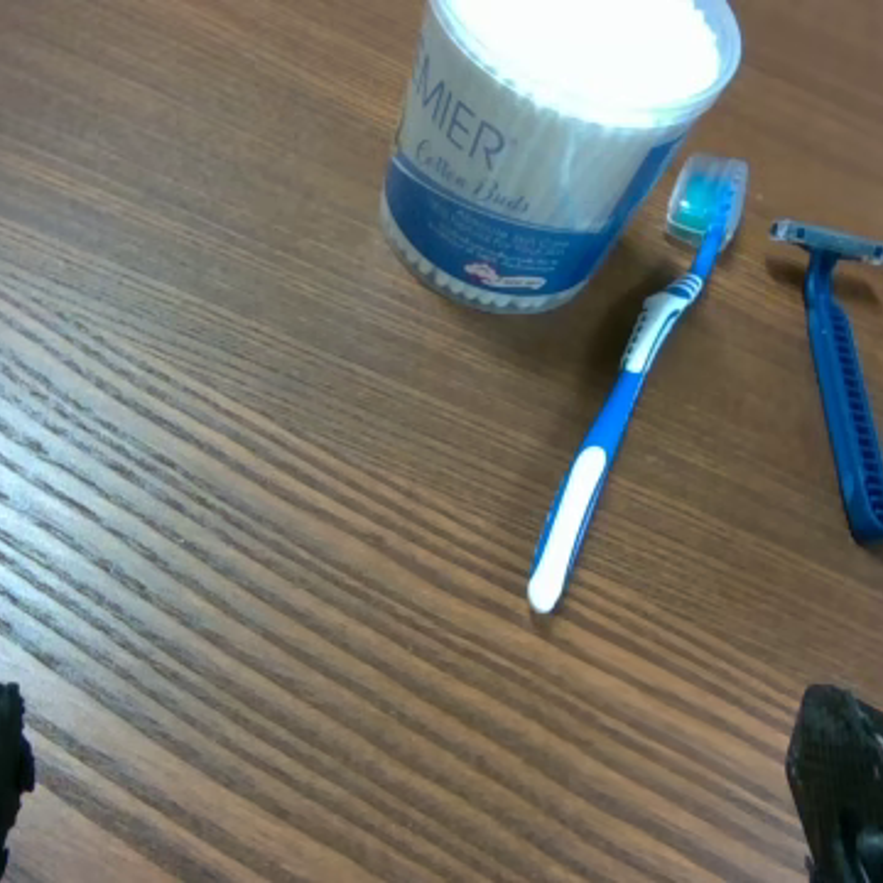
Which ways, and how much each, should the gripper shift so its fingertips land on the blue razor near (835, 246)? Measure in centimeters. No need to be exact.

15cm right, 1cm up and 20cm forward to reach the blue razor near (835, 246).

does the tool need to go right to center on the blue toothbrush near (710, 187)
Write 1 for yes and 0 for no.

1

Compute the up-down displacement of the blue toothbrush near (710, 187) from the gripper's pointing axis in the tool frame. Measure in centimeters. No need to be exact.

Jog 3cm up.

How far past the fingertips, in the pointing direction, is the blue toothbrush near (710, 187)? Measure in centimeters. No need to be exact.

Close to 22cm.

